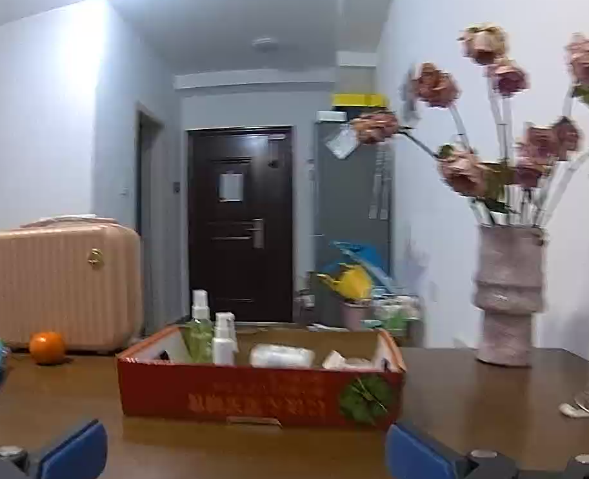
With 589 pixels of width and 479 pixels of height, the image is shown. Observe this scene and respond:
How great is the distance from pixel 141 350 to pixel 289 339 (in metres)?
0.233

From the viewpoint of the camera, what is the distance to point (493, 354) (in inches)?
30.20

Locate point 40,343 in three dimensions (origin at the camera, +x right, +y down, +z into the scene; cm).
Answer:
(-42.9, 16.7, 71.6)

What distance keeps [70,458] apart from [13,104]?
143.36 inches

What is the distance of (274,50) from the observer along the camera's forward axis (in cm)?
436.5

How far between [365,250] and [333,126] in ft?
3.203

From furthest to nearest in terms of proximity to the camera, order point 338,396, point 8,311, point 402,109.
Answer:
point 402,109 → point 8,311 → point 338,396

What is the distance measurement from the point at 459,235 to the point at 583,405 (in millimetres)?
1285

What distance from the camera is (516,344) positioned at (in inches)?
29.51

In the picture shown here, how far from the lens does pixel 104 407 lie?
21.41 inches

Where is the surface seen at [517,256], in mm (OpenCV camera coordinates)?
(370, 18, 739)

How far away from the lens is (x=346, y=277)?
3.008 meters

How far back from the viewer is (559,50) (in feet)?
2.909

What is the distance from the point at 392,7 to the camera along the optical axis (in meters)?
2.941

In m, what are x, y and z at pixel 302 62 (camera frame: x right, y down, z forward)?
(0.105, -1.807, 4.658)

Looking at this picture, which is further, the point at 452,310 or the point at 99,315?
the point at 452,310

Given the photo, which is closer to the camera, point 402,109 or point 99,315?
point 99,315

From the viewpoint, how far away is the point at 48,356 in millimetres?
720

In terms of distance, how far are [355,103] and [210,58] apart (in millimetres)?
1775

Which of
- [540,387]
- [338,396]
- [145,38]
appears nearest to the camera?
[338,396]

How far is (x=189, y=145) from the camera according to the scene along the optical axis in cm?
518.7

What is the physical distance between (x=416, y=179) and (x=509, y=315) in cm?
192.5
